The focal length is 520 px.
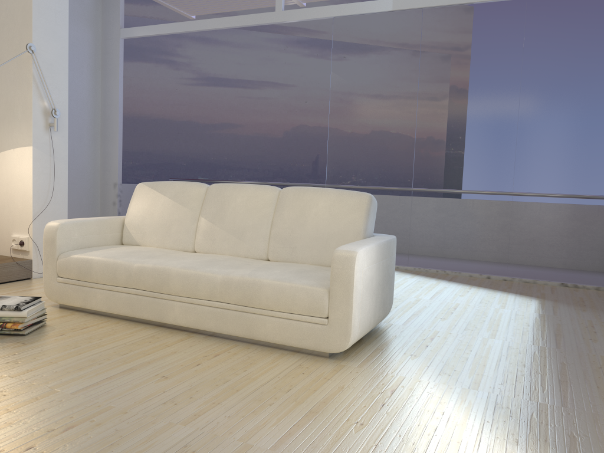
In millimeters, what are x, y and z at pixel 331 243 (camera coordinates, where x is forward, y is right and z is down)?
(3182, 178, 102)

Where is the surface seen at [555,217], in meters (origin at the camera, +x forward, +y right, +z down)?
(5.02, 2.44, -0.09)

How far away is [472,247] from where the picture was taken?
5.35 m

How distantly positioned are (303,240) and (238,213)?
0.53 metres

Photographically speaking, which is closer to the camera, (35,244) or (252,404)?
(252,404)

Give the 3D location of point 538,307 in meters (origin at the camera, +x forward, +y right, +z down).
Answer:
(4.03, 1.83, 0.63)

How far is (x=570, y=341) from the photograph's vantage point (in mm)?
3130

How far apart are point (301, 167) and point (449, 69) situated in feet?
20.5

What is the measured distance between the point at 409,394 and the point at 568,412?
627 millimetres

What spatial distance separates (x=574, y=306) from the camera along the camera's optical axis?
4.13 meters

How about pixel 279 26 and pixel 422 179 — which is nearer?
pixel 422 179

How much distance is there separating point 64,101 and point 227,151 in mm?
6509

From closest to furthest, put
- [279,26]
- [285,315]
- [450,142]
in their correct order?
[285,315]
[450,142]
[279,26]

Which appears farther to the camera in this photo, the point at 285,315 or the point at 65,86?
the point at 65,86

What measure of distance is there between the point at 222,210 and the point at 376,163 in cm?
262

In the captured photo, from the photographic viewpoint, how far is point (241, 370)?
2.43m

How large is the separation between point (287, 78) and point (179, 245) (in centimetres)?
821

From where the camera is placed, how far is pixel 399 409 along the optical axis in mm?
2070

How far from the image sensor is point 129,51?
10272mm

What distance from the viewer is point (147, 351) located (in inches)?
104

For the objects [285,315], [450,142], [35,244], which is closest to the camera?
[285,315]

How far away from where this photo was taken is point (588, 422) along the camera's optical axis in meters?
2.03

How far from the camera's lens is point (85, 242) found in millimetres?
3596
